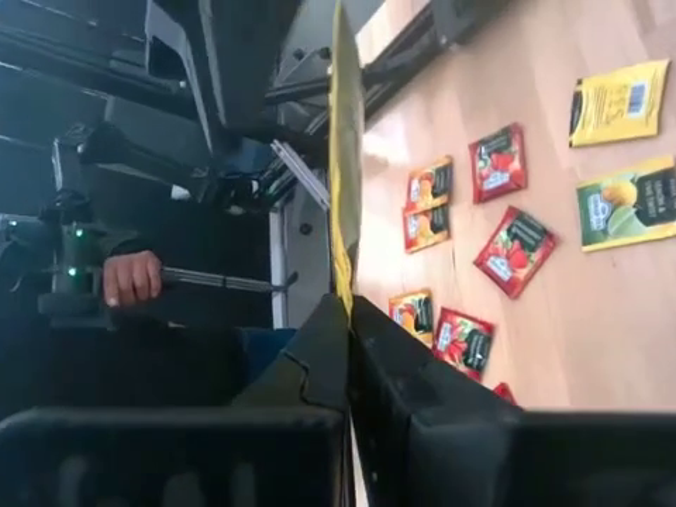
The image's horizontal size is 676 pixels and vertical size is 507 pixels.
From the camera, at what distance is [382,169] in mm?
703

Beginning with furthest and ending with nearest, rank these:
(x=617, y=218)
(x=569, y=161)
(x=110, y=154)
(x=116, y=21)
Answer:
(x=116, y=21) → (x=110, y=154) → (x=569, y=161) → (x=617, y=218)

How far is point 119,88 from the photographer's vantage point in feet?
2.124

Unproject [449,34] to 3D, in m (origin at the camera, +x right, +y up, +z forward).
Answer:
(0.140, 0.276, 0.586)

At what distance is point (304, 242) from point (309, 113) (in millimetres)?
1834

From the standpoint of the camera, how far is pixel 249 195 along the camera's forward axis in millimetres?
1004

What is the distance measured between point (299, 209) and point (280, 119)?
201.1cm

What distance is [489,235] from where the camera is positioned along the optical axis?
516 mm

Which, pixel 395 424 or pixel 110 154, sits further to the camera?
pixel 110 154

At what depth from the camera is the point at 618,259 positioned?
1.321 ft

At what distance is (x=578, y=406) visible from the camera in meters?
0.409

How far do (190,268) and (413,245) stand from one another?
219.2 centimetres

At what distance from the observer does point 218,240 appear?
2726mm

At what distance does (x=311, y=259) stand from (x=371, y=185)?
1874 millimetres

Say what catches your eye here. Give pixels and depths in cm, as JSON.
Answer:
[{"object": "sachet", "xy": [340, 155], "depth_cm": 11.9}]

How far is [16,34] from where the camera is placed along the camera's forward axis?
22.49 inches

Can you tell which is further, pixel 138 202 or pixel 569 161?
pixel 138 202

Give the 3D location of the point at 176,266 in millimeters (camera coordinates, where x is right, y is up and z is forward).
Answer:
(-923, -76, 2540)
